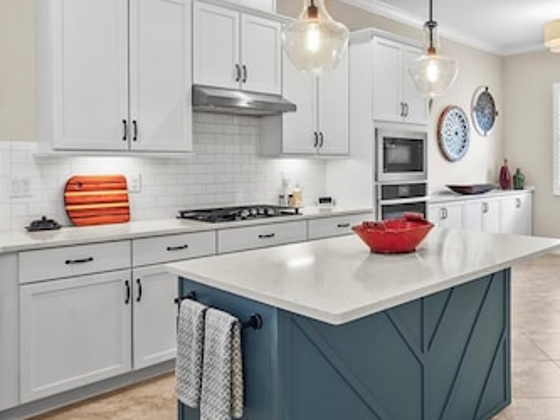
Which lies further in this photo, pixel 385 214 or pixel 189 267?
pixel 385 214

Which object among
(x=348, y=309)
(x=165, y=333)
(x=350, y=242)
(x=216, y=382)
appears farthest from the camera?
(x=165, y=333)

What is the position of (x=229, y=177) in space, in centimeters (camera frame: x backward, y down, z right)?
(-422, -27, -37)

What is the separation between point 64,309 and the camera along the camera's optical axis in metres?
3.00

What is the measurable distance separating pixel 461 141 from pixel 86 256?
4.82m

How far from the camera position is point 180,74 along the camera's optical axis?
11.6 ft

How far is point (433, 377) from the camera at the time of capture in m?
2.23

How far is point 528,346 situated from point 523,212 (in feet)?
11.9

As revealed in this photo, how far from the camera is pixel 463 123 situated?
6360mm

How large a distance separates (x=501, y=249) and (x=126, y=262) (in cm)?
205

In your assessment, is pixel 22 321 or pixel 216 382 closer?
pixel 216 382

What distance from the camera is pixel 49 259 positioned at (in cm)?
294

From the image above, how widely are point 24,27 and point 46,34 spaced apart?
0.69 feet

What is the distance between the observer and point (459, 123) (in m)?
6.32

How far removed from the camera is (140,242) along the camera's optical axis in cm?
321

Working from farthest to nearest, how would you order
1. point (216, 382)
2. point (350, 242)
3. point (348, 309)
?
1. point (350, 242)
2. point (216, 382)
3. point (348, 309)

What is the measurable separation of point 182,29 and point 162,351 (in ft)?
6.68

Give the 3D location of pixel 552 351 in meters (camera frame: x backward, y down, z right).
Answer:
(-3.40, 0.98, 1.86)

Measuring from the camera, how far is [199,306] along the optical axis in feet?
6.32

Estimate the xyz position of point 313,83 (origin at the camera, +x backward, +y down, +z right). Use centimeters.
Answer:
(-425, -105, 29)

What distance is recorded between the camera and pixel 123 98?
333cm

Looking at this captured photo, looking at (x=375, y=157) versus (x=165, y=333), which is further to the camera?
(x=375, y=157)

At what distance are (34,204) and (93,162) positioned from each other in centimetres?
42
